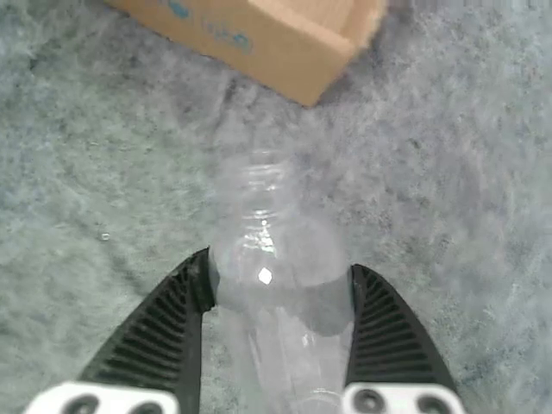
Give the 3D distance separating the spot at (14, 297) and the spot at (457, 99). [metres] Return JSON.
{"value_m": 0.218}
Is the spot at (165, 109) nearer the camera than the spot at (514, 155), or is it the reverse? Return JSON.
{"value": "spot at (165, 109)"}
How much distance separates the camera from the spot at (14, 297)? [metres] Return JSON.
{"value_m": 0.152}
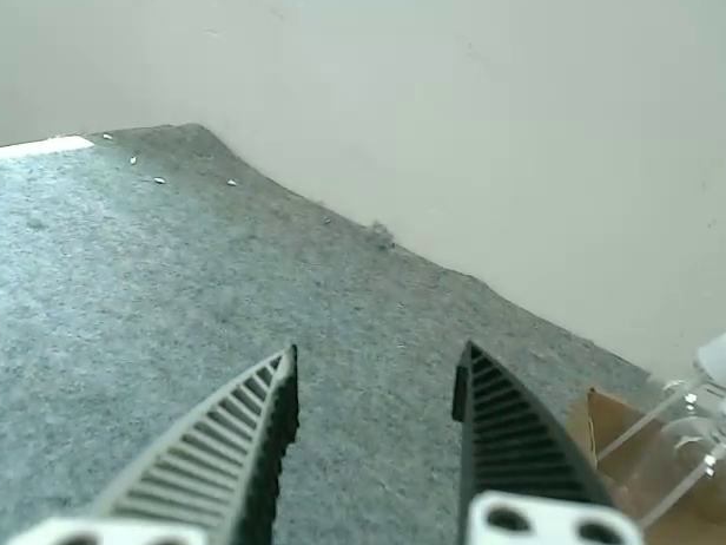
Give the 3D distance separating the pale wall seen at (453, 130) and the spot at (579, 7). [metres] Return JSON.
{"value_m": 0.126}
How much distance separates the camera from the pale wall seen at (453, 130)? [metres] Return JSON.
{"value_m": 0.455}
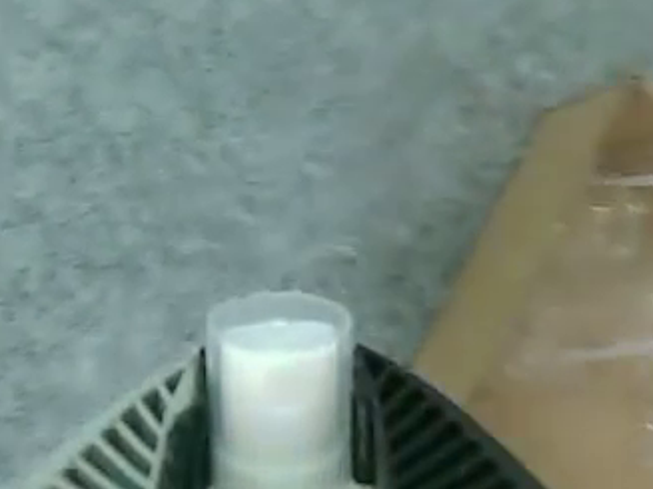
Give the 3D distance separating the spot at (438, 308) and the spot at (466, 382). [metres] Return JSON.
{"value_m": 0.038}
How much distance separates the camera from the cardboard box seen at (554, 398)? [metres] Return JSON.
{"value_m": 0.307}
